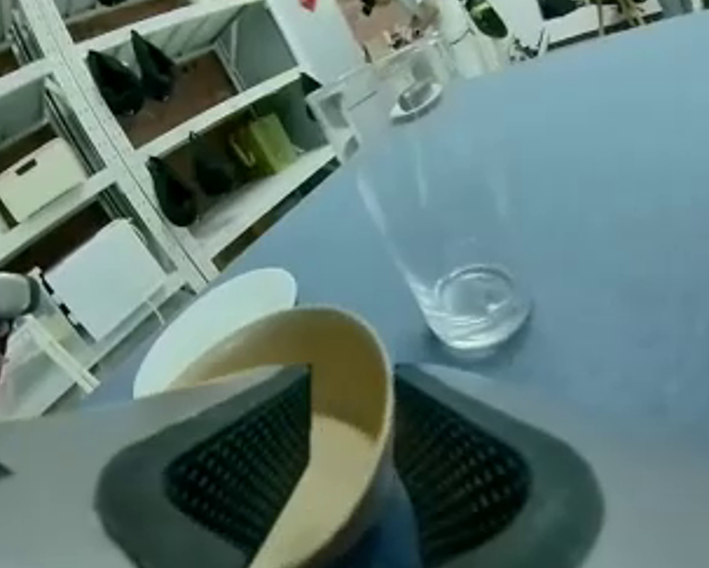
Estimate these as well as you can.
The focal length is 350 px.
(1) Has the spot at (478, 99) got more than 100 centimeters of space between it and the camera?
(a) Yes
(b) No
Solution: b
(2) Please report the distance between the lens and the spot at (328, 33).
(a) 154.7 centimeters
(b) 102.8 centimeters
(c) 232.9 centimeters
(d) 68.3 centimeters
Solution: a
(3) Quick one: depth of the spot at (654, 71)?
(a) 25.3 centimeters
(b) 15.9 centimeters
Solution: a
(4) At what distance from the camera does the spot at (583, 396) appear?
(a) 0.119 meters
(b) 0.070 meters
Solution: a
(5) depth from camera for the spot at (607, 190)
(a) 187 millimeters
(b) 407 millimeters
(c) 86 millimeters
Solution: a
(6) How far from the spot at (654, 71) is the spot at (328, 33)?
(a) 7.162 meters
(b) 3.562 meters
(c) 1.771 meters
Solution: c
